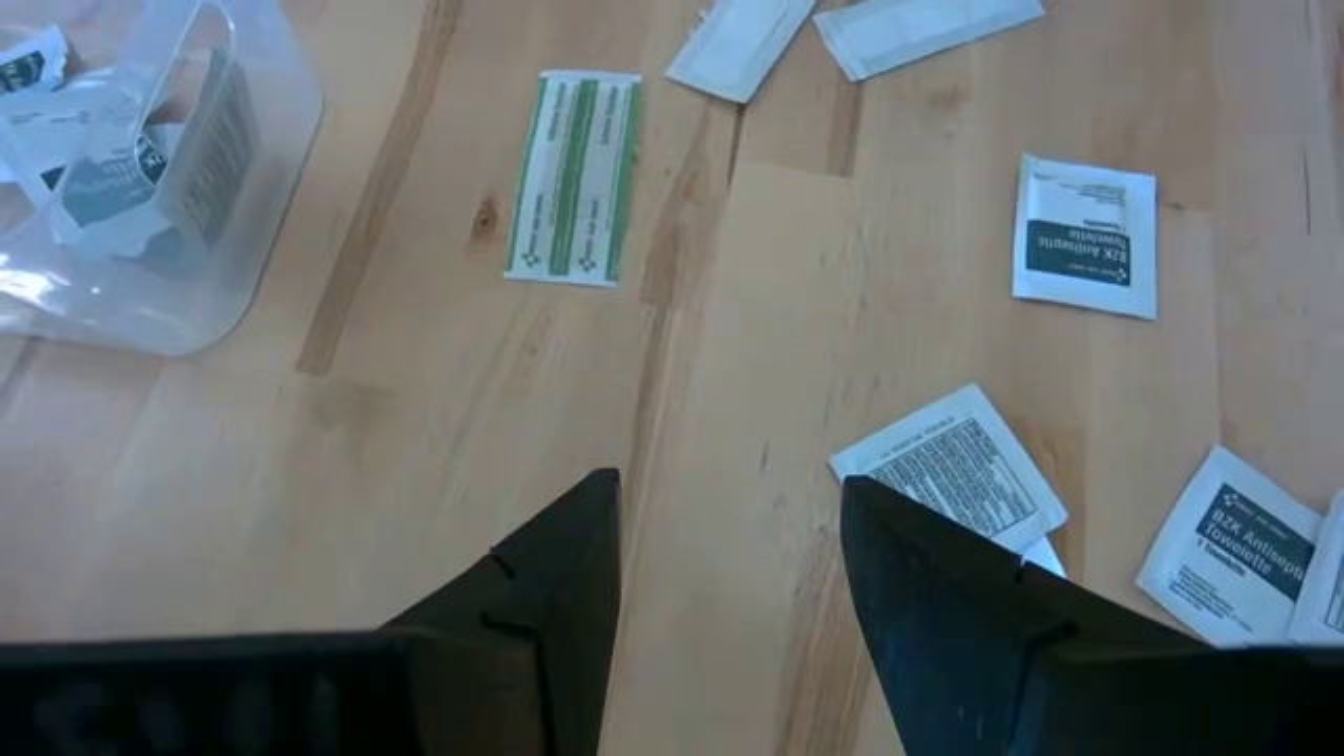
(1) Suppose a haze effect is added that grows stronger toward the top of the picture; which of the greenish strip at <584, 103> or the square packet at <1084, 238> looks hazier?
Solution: The greenish strip
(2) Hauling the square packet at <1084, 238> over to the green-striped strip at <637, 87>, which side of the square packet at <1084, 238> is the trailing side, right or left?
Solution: Right
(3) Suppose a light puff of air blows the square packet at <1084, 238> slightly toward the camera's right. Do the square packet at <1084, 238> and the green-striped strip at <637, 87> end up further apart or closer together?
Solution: Further apart
